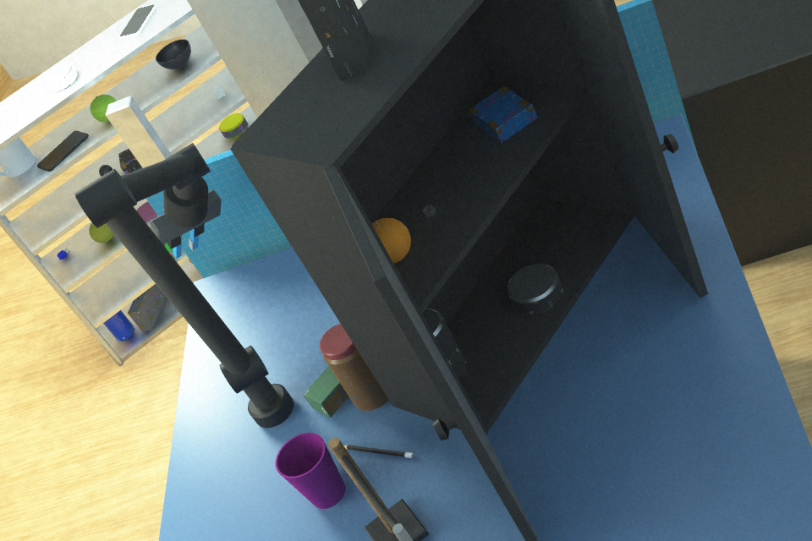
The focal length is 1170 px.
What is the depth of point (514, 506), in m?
1.488
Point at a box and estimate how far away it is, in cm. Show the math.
Position in the image: (502, 114)
Endpoints: (482, 128), (524, 99)
Apparent size = √((524 - 482)² + (128 - 99)²) = 51 px
Actual size ≈ 7.6 cm
Depth = focal length · actual size / apparent size = 1170 · 7.6 / 51 = 174.4 cm
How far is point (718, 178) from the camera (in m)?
2.673
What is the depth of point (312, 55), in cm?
295.3
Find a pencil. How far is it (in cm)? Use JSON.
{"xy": [380, 451], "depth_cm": 179.4}
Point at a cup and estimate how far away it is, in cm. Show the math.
Position in the image: (319, 479)
Endpoints: (286, 442), (342, 497)
Apparent size = √((342 - 286)² + (497 - 442)²) = 78 px
Actual size ≈ 11.9 cm
Depth = focal length · actual size / apparent size = 1170 · 11.9 / 78 = 178.5 cm
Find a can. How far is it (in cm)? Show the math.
Position in the image: (534, 288)
Endpoints: (512, 300), (558, 277)
Apparent size = √((558 - 512)² + (300 - 277)²) = 51 px
Actual size ≈ 8.2 cm
Depth = focal length · actual size / apparent size = 1170 · 8.2 / 51 = 188.1 cm
